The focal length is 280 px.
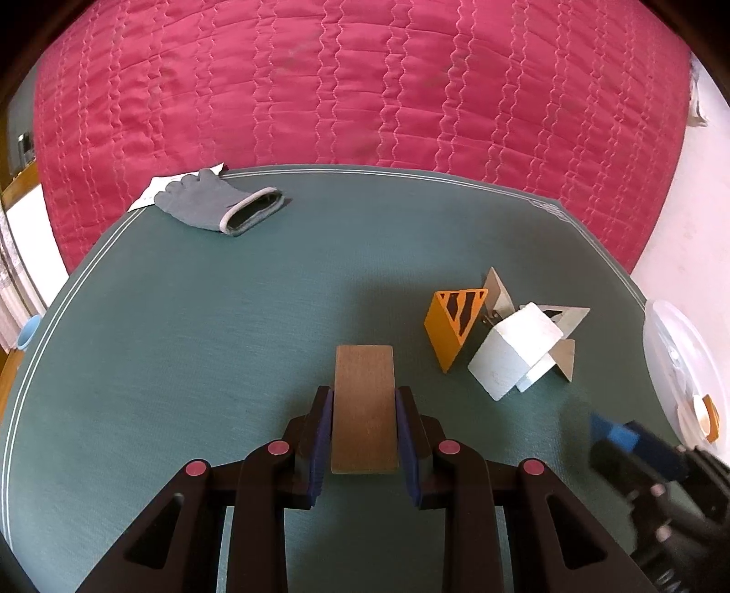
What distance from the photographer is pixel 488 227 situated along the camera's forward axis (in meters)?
0.30

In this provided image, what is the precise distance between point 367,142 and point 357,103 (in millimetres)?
68

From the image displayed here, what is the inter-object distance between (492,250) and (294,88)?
0.36 metres

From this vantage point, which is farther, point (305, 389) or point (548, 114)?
point (548, 114)

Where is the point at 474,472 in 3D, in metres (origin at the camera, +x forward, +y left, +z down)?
(0.066, -0.030, 0.042)

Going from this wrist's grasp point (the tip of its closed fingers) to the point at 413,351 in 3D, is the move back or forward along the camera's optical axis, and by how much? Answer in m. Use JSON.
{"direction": "forward", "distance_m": 0.041}

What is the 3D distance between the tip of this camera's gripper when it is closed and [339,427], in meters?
0.02

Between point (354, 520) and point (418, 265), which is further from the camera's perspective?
point (418, 265)

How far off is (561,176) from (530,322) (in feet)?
1.65

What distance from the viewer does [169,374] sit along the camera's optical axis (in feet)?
0.46

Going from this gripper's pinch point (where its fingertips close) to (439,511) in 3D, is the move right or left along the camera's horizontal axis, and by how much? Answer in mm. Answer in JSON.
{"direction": "right", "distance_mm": 36}

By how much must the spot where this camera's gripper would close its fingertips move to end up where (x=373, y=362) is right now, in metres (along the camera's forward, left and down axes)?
(-0.003, -0.004, -0.015)

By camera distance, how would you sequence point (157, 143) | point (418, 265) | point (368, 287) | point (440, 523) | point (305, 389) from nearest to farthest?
point (440, 523), point (305, 389), point (368, 287), point (418, 265), point (157, 143)

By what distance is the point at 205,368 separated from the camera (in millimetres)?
148

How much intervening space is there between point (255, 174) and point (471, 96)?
0.36m

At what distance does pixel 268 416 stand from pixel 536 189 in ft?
1.91

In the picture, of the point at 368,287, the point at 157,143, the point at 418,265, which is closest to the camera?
the point at 368,287

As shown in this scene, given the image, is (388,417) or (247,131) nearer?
(388,417)

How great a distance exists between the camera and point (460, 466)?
0.07m

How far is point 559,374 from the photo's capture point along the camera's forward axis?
167 mm

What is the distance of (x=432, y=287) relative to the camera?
21.5 centimetres

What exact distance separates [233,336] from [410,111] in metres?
0.41

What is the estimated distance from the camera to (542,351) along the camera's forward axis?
0.13 m

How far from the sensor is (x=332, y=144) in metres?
0.37

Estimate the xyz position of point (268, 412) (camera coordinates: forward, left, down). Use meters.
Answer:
(0.136, 0.051, 0.048)

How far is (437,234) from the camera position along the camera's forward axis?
27.3 centimetres

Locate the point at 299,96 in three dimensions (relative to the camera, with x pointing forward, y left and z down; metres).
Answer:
(0.311, 0.097, -0.330)
